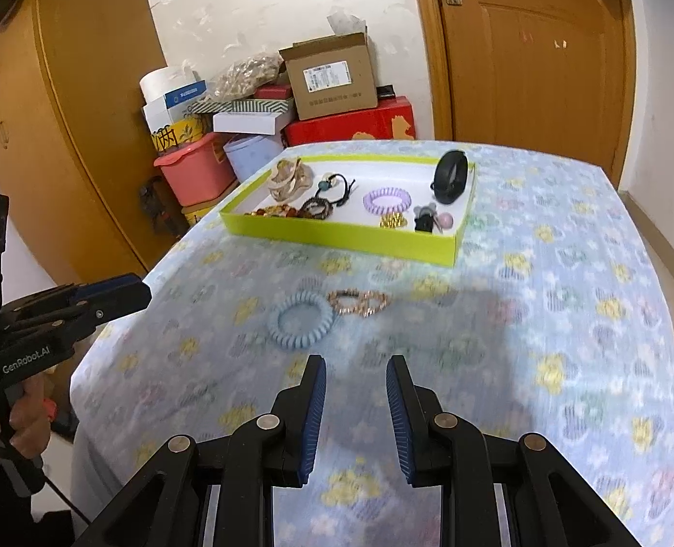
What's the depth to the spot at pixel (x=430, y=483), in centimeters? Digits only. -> 6
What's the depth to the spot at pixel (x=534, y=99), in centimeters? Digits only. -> 74
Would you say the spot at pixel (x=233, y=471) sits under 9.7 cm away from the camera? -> yes
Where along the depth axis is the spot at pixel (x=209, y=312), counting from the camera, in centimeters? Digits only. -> 26
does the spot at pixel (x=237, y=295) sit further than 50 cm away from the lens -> no
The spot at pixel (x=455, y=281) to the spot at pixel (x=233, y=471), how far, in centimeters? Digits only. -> 21
